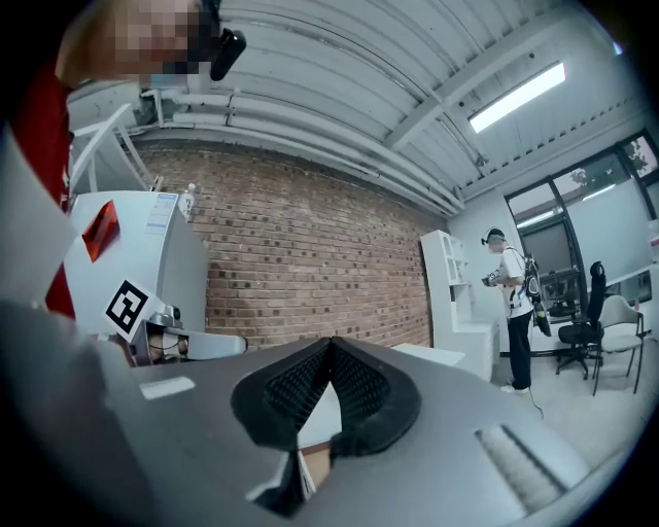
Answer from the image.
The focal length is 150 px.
The camera's distance to point 463,229 is greater than its distance to point 443,151 by 0.70 m.
The distance from the camera to point 386,183 is 1.81 m.
distance from point 443,151 to point 378,342 is roughly 2.44 m
Ranking point 378,342 and point 222,230 by depth, the farther comes out as point 378,342.
Seen from the camera, point 297,242 lies at a depth of 1.12 m.
